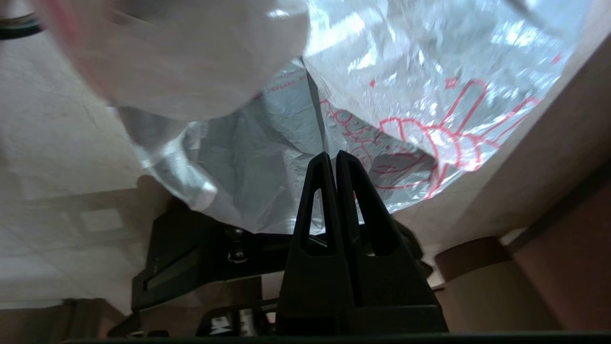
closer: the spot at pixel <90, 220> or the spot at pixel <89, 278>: The spot at pixel <90, 220>
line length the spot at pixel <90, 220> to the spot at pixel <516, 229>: 133.8 centimetres
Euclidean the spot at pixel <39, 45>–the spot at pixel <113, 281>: 60.6 centimetres
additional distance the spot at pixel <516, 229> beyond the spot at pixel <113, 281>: 37.4 centimetres
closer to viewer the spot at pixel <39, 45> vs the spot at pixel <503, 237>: The spot at pixel <39, 45>
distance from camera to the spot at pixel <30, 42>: 37.1 centimetres
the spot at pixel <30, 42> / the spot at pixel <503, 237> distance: 141.4 centimetres
